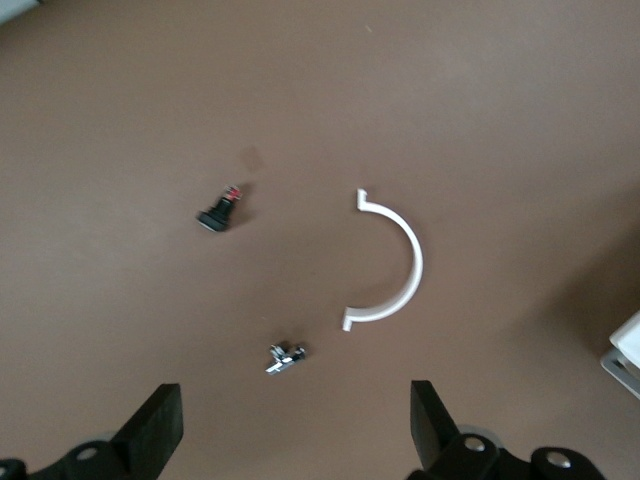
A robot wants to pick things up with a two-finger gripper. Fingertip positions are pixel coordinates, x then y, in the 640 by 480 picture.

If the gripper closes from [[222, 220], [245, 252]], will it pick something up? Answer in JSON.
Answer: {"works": false, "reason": "finger_hits_object"}

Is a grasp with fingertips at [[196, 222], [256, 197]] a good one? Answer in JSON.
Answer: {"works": false, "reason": "slips"}

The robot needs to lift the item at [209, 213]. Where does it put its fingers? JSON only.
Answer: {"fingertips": [[208, 198], [239, 220]]}

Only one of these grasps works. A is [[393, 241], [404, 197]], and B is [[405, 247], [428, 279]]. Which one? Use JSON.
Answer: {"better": "A", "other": "slips"}

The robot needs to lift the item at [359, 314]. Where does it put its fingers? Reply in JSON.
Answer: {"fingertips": [[404, 267], [430, 270]]}

